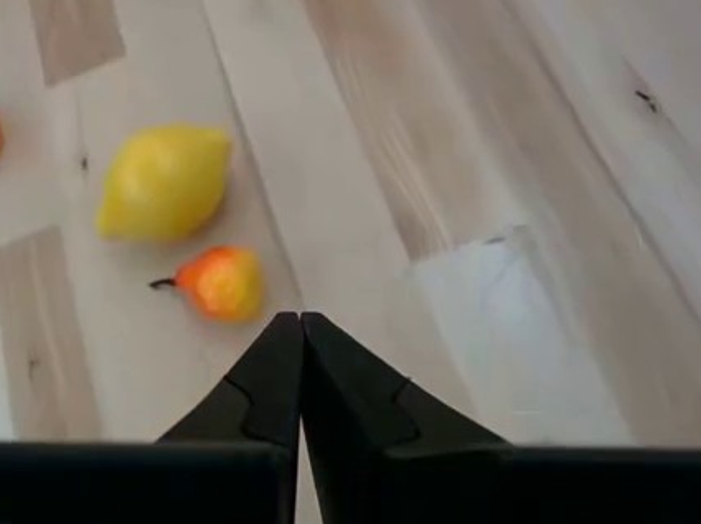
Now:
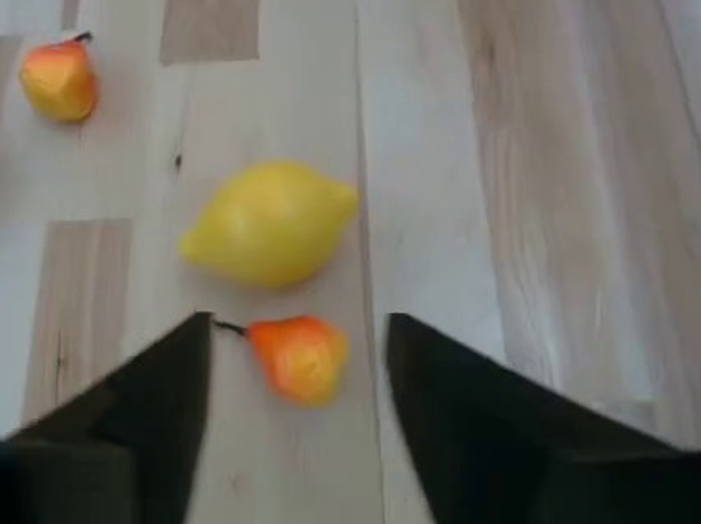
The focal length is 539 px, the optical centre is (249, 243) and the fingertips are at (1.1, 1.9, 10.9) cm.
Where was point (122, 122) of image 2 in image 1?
[29, 148]
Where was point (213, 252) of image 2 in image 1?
[120, 220]
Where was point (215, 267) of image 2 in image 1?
[128, 234]
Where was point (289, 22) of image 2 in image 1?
[144, 15]
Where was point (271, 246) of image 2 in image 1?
[164, 196]
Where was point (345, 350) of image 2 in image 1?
[254, 261]
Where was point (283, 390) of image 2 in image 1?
[214, 313]
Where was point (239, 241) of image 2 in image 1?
[136, 201]
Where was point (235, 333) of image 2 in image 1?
[169, 286]
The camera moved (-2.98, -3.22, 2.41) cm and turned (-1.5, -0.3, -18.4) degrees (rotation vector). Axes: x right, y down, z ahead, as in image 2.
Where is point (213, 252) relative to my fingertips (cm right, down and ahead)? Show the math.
Same point in image 1: (120, 220)
Lens distortion: small
Corrected for the turn = (120, 220) rotated by (1.5, 0.3, 18.4) degrees = (139, 167)
Parallax in y = 167 - 252 = -85 px
Pixels from centre = 167 - 243 = -76 px
Depth = (focal length · move down - pixels from centre · move ahead) / parallax = (539 · (-3.22) - (-76) · 2.41) / (-85) = (-1735.58 - (-183.16)) / (-85) = -1552.42 / (-85) = 18.3 cm
Right of the camera = (x - centre x) · depth / focal length = (213 - 249) · 18.3 / 539 = -1.2 cm
Down from the camera = (y - centre y) · depth / focal length = (252 - 243) · 18.3 / 539 = 0.3 cm
From the fingertips = (right, down, depth) - fingertips = (-1.2, 0.3, 18.3) - (1.1, 1.9, 10.9) = (-2.3, -1.6, 7.4) cm
Between the fingers? no
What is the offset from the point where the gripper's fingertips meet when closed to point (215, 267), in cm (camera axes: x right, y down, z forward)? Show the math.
Same point in image 1: (128, 234)
Lens distortion: small
Corrected for the turn = (128, 234) rotated by (1.5, 0.3, 18.4) degrees = (142, 183)
Parallax in y = 183 - 267 = -84 px
Pixels from centre = 183 - 243 = -60 px
Depth = (focal length · move down - pixels from centre · move ahead) / parallax = (539 · (-3.22) - (-60) · 2.41) / (-84) = (-1735.58 - (-144.6)) / (-84) = -1590.98 / (-84) = 18.9 cm
Right of the camera = (x - centre x) · depth / focal length = (215 - 249) · 18.9 / 539 = -1.2 cm
Down from the camera = (y - centre y) · depth / focal length = (267 - 243) · 18.9 / 539 = 0.8 cm
From the fingertips = (right, down, depth) - fingertips = (-1.2, 0.8, 18.9) - (1.1, 1.9, 10.9) = (-2.3, -1.1, 8.0) cm
Between the fingers? no
